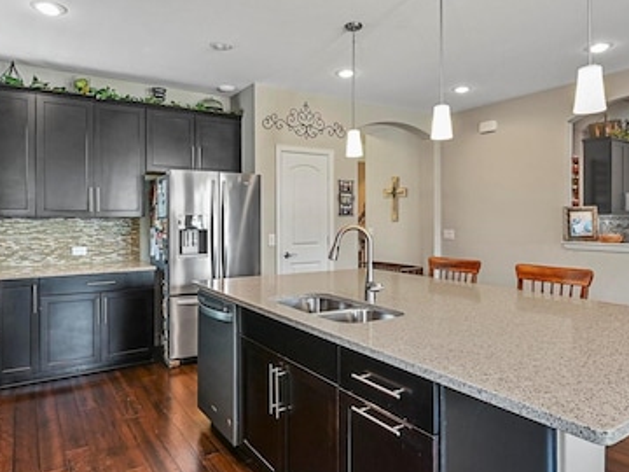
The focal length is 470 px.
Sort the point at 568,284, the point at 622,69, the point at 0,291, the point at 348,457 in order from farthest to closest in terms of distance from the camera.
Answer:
the point at 622,69
the point at 0,291
the point at 568,284
the point at 348,457

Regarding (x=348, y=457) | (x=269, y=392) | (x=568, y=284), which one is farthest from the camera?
(x=568, y=284)

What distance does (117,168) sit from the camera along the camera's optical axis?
4.25 meters

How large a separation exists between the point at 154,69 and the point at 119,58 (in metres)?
0.34

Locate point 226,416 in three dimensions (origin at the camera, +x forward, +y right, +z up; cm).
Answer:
(260, -49, -99)

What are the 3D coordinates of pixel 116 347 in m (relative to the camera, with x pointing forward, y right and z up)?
(4.04, -1.70, -0.95)

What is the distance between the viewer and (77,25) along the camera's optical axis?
10.6 feet

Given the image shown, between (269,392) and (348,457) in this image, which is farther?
(269,392)

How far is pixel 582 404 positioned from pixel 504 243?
4.66 meters

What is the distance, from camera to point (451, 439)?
134 cm

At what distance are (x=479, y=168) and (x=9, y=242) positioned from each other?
4.99m

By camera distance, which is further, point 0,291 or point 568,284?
point 0,291

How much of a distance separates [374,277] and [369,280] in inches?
25.7

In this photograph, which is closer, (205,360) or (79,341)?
(205,360)

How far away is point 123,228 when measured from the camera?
4625mm

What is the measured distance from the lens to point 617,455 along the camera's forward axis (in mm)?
2628

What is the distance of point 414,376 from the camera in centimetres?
138

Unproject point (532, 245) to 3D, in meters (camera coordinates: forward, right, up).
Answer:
(5.13, 2.34, -0.10)

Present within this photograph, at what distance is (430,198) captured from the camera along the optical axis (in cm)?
631

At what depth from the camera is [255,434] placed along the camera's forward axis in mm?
2358

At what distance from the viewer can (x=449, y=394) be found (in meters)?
1.32

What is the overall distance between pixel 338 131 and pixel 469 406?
14.0 feet

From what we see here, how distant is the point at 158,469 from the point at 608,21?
398 centimetres
